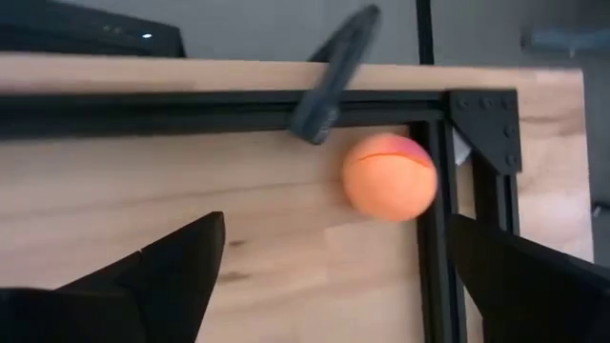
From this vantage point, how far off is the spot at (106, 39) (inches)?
The depth is 18.7 inches.

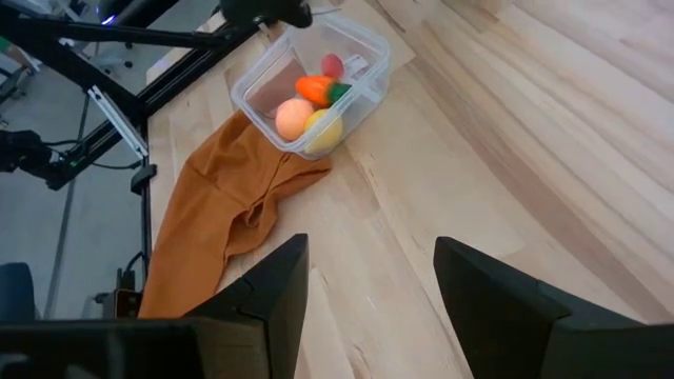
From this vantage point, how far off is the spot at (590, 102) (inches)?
The depth is 12.3 inches.

